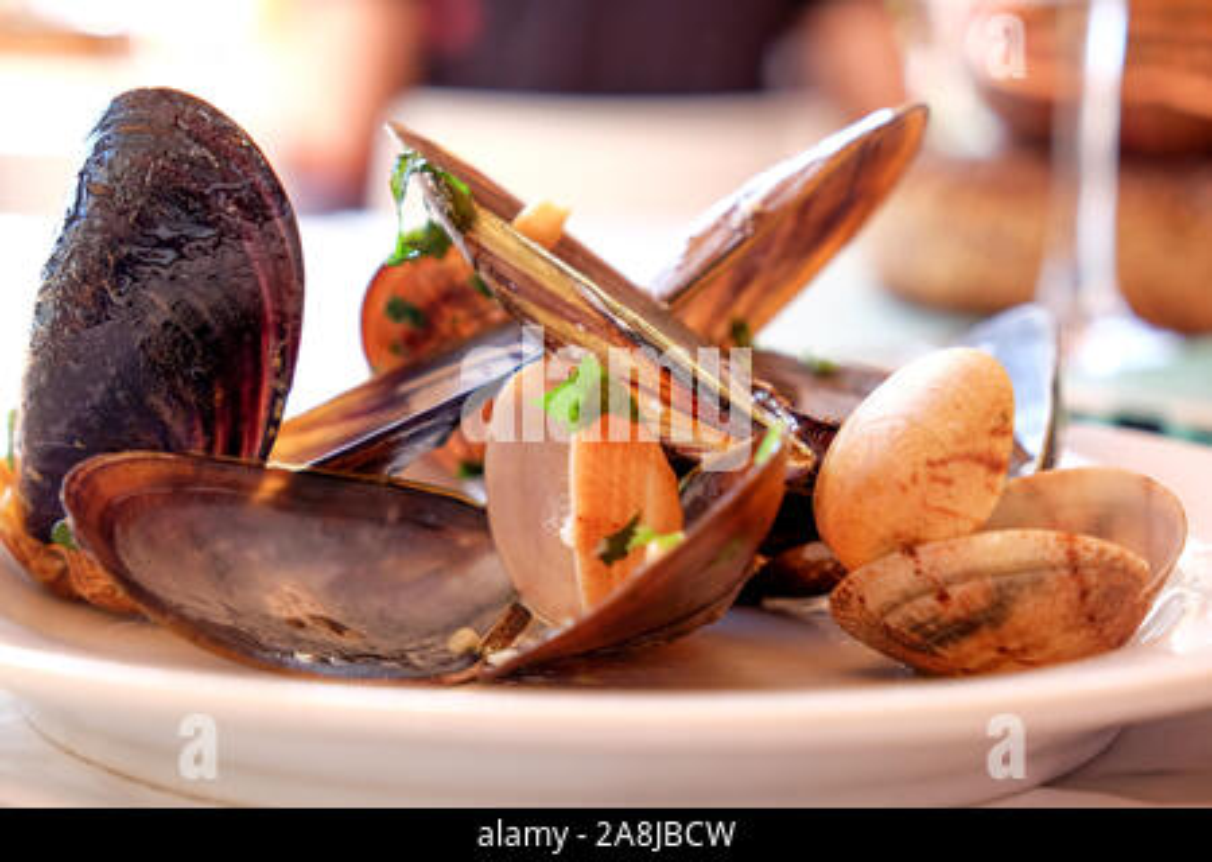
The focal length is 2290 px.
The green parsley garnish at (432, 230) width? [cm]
1.1 cm.
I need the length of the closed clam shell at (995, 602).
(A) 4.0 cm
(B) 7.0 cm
A
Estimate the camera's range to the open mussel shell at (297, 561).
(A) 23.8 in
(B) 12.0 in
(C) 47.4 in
B
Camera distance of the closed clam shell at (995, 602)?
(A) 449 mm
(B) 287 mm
B
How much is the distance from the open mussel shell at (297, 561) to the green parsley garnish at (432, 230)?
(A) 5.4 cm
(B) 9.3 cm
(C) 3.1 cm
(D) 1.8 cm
A
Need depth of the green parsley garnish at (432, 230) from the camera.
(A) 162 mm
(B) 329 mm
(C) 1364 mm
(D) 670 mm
B
